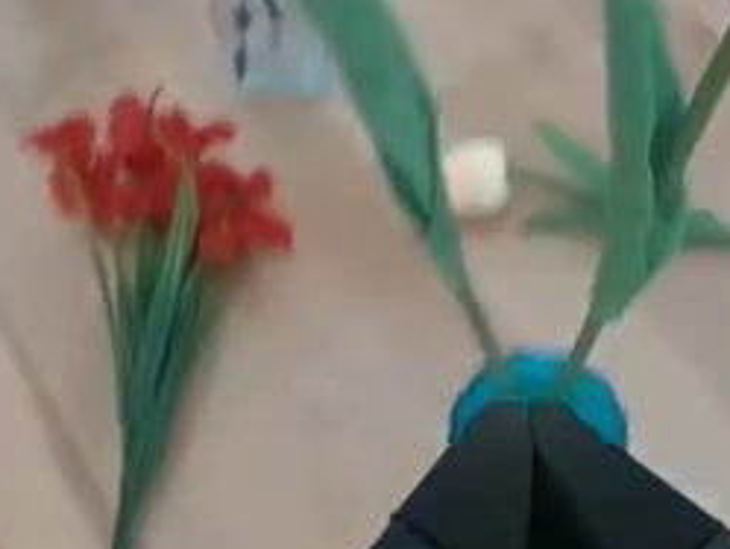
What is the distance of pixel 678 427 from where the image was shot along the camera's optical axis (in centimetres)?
38.6

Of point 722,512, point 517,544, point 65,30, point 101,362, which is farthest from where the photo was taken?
point 65,30

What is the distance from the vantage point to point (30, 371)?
46.0 centimetres

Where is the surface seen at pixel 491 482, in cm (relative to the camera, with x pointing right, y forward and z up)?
(1.1, 8.1, -1.8)

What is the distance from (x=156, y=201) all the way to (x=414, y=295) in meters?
0.130

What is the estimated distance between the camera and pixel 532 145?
468mm

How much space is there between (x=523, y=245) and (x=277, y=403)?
13.4 centimetres

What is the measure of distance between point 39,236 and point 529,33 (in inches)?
10.85

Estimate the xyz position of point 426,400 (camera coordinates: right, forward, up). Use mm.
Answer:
(28, 414, -55)

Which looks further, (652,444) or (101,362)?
(101,362)

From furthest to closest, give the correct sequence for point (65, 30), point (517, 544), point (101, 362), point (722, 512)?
point (65, 30) → point (101, 362) → point (722, 512) → point (517, 544)

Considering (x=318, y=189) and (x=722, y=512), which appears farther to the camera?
(x=318, y=189)

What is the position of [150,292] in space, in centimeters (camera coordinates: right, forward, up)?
(-9.6, 44.3, -0.8)

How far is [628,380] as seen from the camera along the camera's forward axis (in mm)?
400

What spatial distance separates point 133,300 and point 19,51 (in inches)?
8.34

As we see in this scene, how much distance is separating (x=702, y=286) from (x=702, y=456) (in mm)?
79

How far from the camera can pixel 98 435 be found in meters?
0.437

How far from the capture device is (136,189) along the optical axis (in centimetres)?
46.2

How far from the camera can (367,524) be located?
0.393 m

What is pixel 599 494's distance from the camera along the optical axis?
79mm

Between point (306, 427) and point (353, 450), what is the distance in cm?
2.4

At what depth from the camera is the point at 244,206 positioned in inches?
18.25
